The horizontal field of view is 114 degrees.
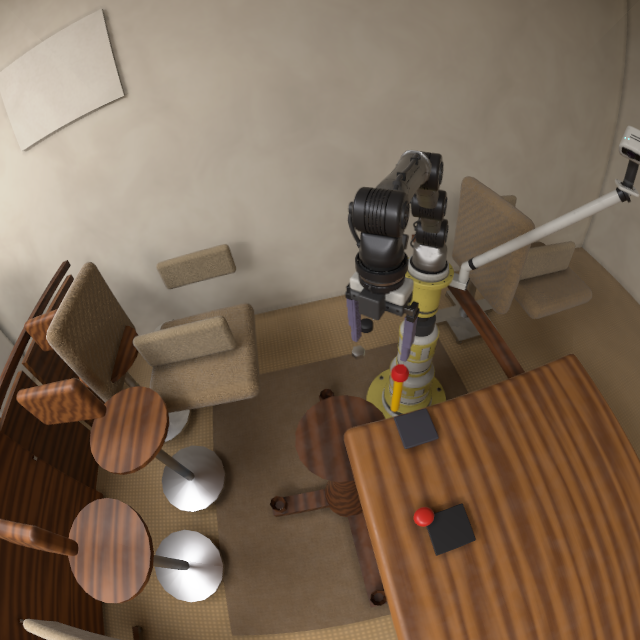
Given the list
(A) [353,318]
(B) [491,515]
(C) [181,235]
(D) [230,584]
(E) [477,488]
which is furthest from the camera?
(C) [181,235]

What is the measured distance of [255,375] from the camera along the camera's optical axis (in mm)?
1220

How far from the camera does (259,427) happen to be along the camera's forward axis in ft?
5.310

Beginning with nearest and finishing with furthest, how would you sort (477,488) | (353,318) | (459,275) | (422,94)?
(353,318), (477,488), (459,275), (422,94)

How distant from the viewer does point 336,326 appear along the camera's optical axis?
2074 millimetres

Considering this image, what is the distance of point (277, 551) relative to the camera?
1160 millimetres

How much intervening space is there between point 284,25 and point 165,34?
55.0cm

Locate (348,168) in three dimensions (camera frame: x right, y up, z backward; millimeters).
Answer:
(156, 829, -1631)

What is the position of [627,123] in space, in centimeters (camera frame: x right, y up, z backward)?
(246.0, 157.2, -137.7)

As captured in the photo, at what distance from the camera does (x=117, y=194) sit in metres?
1.427

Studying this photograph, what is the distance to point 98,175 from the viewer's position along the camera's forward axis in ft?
4.326

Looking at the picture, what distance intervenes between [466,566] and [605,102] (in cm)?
301.8

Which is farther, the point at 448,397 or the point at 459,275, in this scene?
the point at 448,397

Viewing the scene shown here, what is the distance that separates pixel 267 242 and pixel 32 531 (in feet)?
5.808

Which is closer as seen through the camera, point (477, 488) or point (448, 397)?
point (477, 488)

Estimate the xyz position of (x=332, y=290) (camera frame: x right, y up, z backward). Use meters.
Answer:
(0.087, 0.204, -2.228)

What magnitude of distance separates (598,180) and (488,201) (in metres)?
2.036

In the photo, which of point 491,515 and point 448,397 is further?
point 448,397

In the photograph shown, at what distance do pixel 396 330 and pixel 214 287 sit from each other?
119.6 centimetres

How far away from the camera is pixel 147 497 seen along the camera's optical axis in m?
1.368

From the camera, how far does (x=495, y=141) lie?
1.604 meters

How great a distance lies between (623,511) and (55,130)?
2667 mm

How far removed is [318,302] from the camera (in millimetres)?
2251
